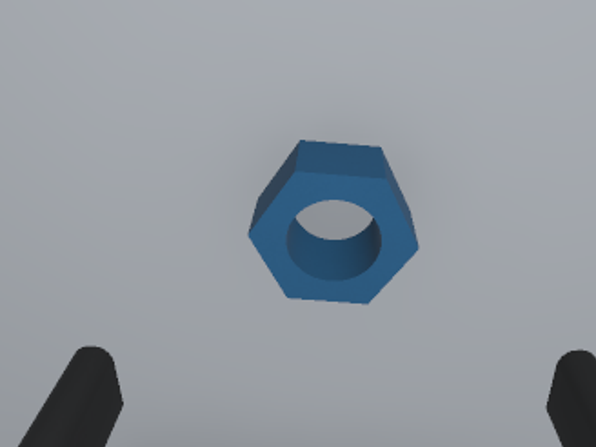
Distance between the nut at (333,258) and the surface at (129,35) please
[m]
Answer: 0.066 metres
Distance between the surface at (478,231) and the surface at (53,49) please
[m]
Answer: 0.105 metres
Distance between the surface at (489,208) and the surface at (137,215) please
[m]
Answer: 0.086 metres
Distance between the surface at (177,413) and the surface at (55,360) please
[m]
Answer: 0.039 metres
